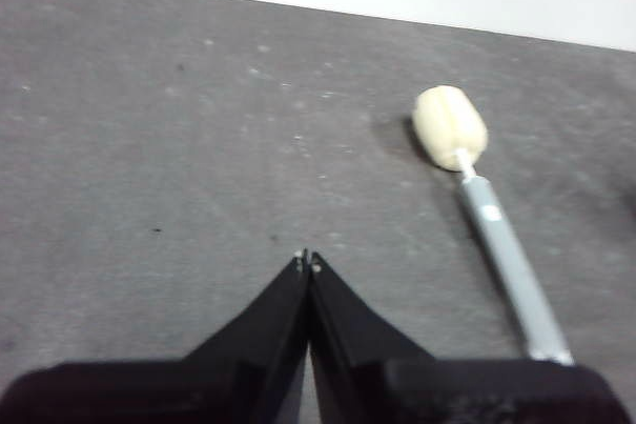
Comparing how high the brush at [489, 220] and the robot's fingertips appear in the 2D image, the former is higher.
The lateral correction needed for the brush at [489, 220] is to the right.
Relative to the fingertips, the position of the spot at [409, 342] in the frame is lower.
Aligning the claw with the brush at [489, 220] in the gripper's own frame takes 0.129 meters to the right and 0.082 meters down.
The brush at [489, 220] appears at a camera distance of 0.344 meters.
